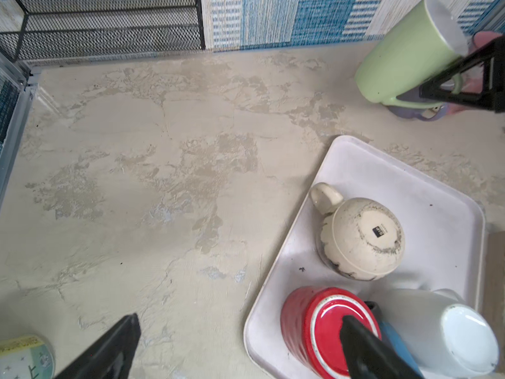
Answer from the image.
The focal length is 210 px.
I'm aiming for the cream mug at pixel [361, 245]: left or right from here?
right
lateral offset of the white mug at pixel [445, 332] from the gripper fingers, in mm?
right 197
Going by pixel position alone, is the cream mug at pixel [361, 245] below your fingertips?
no
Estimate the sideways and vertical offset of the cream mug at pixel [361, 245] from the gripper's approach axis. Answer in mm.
right 144, down 83
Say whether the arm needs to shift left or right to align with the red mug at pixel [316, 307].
right
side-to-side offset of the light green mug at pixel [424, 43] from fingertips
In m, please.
right 0.214
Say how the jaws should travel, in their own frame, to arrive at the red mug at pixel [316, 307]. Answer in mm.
right 82, down 119, forward 82
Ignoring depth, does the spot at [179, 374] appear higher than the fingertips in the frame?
no
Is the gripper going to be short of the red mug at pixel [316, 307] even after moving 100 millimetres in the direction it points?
no
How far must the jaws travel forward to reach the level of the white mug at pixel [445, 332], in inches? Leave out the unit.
2.3
